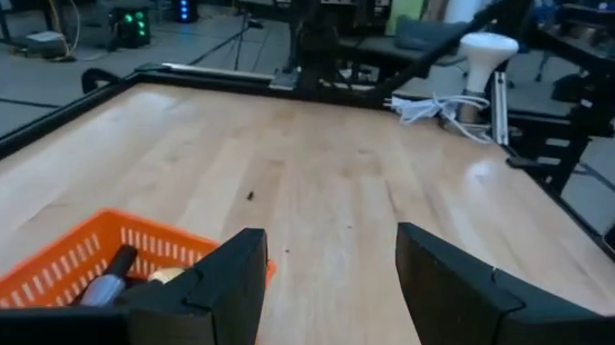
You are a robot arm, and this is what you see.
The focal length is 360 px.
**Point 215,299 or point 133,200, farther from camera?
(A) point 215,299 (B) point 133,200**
B

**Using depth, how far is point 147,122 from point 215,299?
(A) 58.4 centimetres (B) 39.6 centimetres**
A

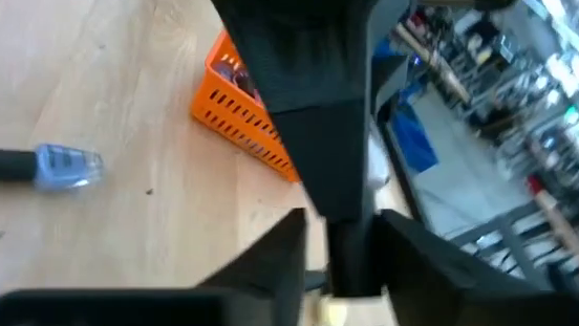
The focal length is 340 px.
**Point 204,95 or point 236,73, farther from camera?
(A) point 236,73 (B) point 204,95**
A

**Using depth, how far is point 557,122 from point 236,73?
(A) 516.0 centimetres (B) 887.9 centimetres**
A

